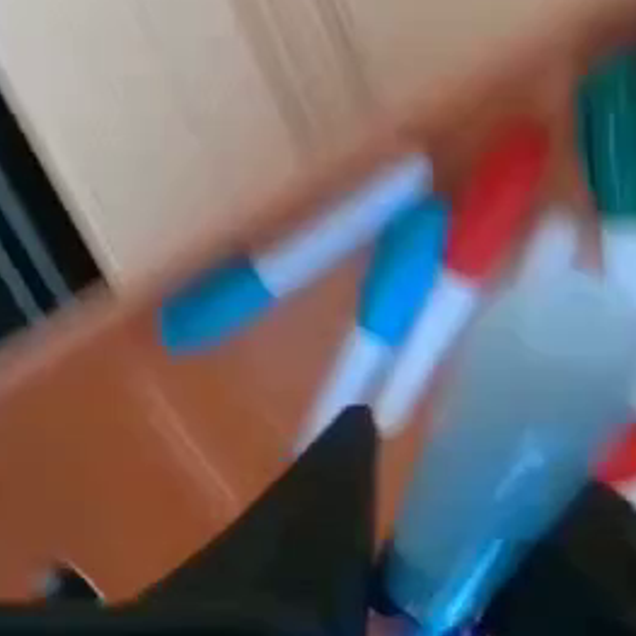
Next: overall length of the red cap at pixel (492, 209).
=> 3.9 centimetres.
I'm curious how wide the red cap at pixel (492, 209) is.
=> 1.6 centimetres.
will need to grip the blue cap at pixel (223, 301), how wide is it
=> 1.6 centimetres.
